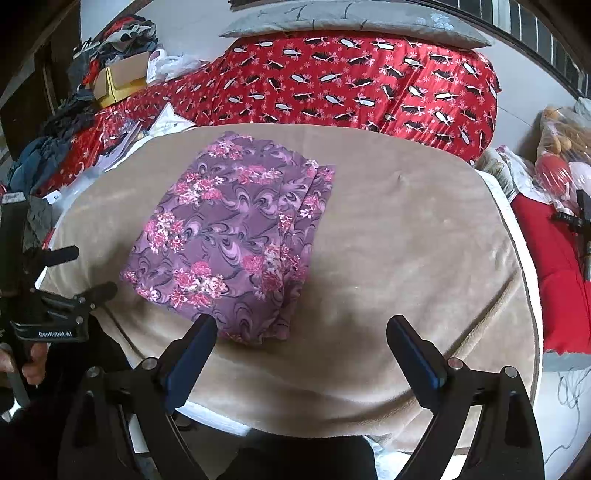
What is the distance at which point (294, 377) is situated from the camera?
172 millimetres

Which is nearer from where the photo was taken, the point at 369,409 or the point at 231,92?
the point at 369,409

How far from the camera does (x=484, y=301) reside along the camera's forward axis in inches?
7.96

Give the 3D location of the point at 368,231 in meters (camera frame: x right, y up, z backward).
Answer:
(0.085, 0.026, -0.271)

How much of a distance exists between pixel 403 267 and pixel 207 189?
0.26 m

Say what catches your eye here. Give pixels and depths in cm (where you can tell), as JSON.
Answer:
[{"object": "bagged plush toy", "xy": [562, 159]}, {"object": "blanket", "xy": [406, 259], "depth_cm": 24.4}]

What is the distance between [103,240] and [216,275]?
26.0cm

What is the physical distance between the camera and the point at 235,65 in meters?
0.47

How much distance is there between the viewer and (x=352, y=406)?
0.15 meters

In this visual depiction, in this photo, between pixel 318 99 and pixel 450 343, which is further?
pixel 318 99

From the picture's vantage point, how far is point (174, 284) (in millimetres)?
207

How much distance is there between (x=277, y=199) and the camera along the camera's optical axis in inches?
10.27

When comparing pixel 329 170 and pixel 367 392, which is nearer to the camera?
pixel 367 392

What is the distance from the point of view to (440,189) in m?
0.32

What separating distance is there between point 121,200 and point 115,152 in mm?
452

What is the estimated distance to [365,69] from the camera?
1.318 feet

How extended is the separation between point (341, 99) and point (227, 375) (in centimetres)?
61.4

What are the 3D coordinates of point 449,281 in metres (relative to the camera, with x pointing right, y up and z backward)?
(0.176, -0.033, -0.224)
